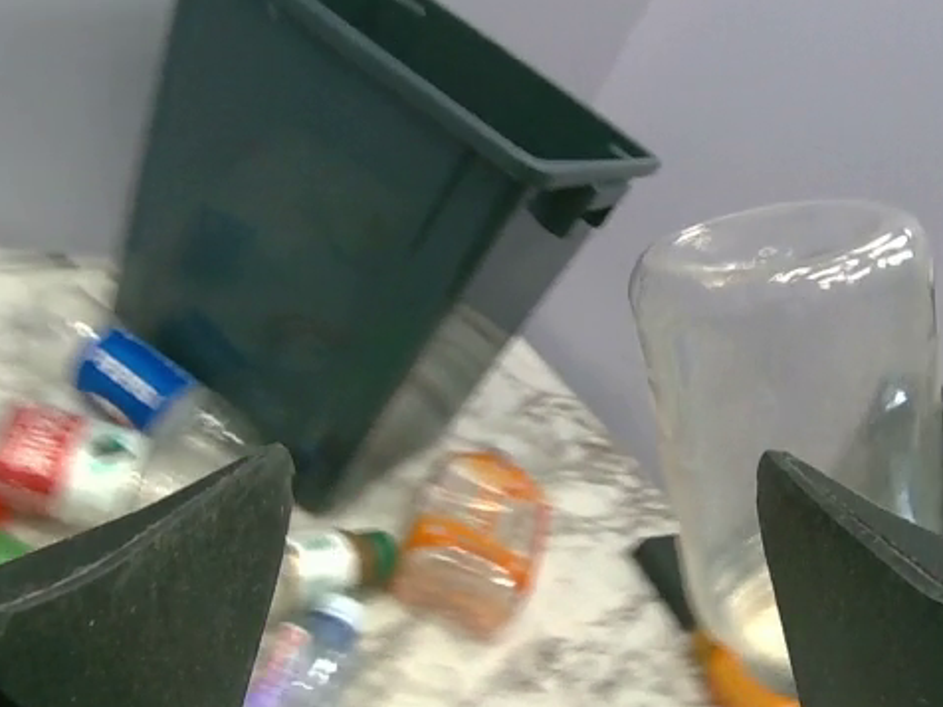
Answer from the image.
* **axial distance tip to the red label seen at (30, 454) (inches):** 7
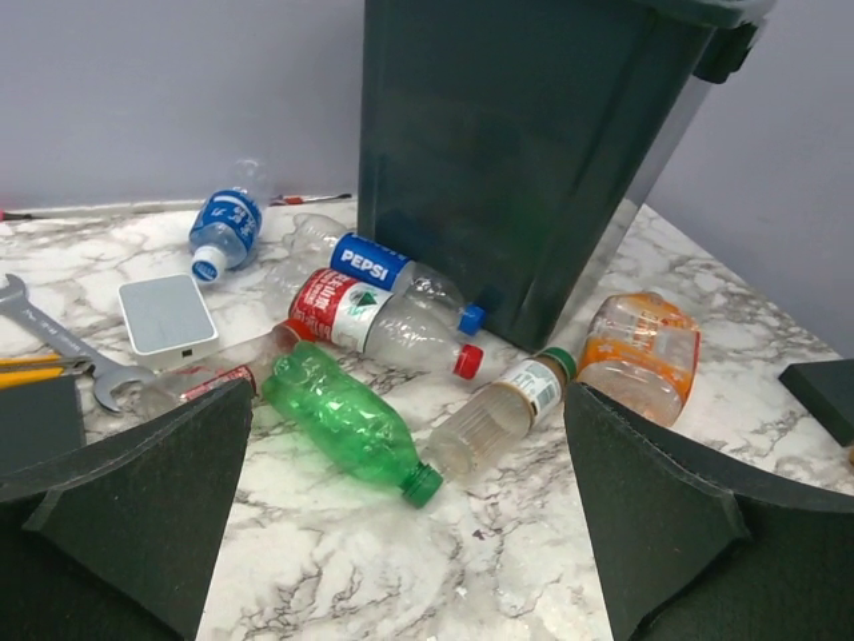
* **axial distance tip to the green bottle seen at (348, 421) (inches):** 5
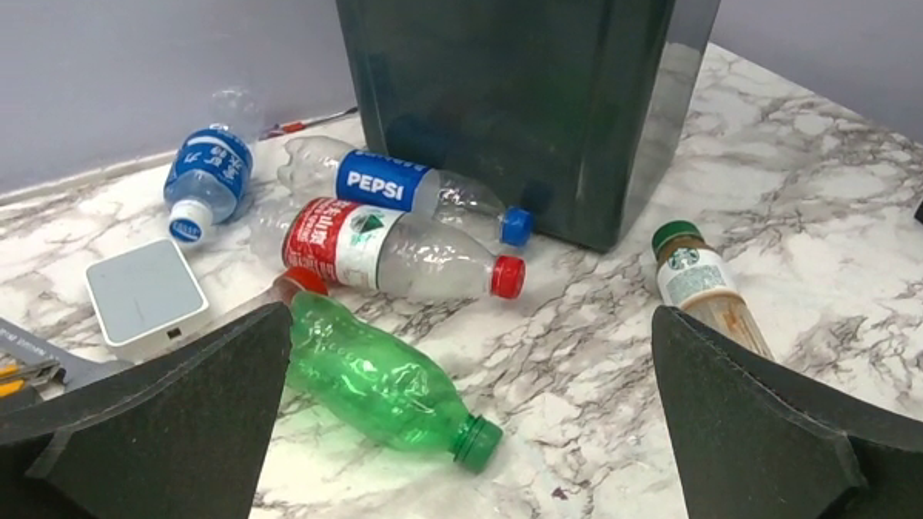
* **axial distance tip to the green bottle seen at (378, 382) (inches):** 3
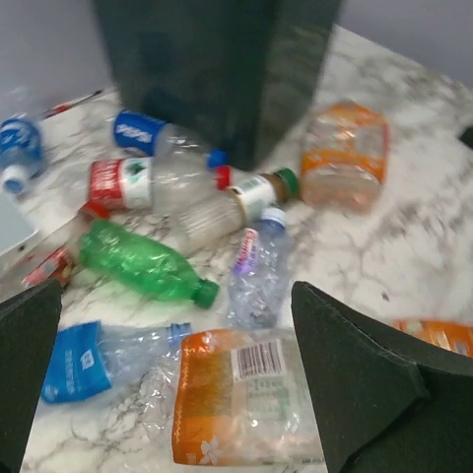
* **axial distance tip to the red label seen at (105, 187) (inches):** 11
